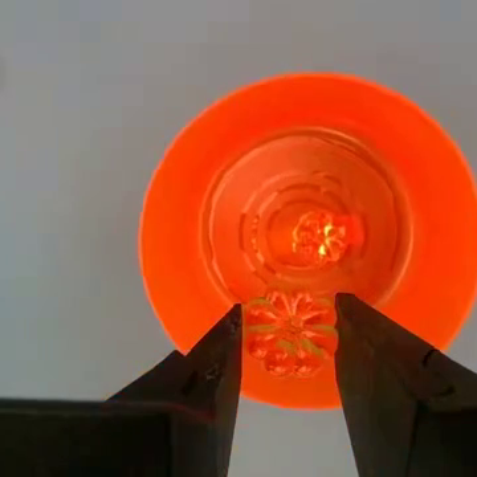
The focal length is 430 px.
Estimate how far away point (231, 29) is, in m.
0.182
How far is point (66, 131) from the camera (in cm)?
19.8
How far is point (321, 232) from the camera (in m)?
0.182
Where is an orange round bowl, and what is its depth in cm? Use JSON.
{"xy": [202, 172], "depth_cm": 16.6}
